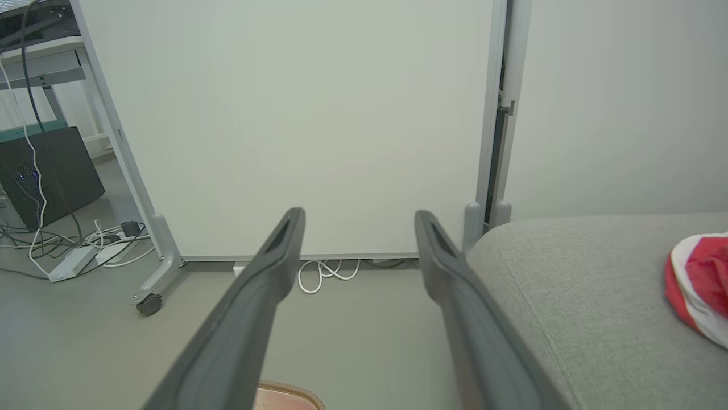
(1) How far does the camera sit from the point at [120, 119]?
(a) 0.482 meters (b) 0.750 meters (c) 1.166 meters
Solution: b
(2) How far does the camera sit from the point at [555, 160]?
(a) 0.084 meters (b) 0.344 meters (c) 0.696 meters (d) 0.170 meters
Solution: c
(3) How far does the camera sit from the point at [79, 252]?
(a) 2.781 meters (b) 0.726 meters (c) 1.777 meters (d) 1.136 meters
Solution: d
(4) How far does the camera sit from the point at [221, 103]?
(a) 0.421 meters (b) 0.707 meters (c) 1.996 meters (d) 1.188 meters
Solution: b
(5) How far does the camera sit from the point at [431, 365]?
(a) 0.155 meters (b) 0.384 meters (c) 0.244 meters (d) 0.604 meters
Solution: d
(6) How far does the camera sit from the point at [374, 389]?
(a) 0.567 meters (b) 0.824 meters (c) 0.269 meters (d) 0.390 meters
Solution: a
